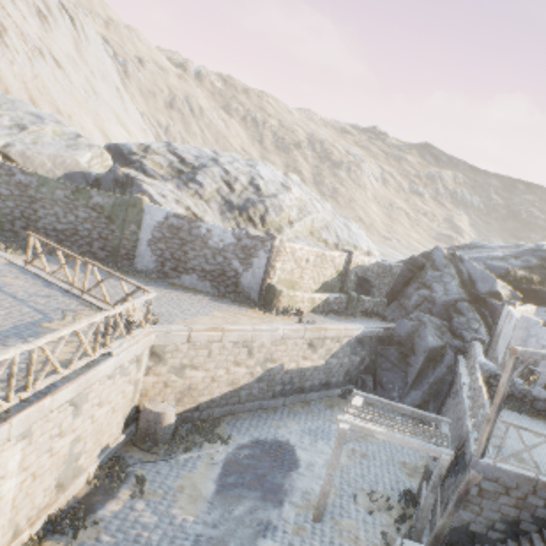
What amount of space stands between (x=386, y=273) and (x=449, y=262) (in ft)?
13.3

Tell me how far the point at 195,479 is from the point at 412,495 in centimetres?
689

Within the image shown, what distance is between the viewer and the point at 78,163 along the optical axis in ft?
99.1

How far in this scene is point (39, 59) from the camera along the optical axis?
205 ft

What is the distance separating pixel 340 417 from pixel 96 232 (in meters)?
16.0

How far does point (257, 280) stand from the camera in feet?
84.7

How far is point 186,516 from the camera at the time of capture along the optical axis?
550 inches

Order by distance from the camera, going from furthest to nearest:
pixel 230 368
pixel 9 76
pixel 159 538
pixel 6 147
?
pixel 9 76
pixel 6 147
pixel 230 368
pixel 159 538

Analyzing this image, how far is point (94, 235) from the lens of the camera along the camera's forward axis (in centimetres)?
2657

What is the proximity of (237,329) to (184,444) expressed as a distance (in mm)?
4553

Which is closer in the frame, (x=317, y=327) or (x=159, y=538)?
(x=159, y=538)

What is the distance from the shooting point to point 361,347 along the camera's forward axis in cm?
2702

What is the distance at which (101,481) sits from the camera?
48.9ft

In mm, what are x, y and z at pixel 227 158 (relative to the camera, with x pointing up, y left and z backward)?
(7183, 2645, -39576)

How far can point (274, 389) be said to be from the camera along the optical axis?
22854 mm

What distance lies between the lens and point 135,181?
96.4 feet

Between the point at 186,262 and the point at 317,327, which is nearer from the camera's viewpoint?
the point at 317,327

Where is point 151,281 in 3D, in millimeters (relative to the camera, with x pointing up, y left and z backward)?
(-569, 4925, -25254)

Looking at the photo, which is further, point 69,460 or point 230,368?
point 230,368

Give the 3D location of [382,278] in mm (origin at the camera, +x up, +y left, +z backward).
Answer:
(-414, -6606, -33274)

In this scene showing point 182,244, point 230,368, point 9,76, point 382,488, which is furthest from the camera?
point 9,76

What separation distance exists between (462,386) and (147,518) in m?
12.3

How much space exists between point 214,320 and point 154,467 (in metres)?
6.30
